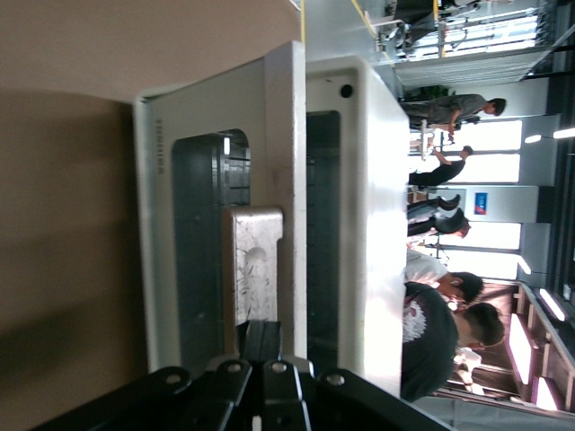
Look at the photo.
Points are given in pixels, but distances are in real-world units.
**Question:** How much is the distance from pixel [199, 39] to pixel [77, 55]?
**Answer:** 154mm

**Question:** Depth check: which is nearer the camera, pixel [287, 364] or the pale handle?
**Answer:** pixel [287, 364]

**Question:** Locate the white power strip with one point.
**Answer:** not in view

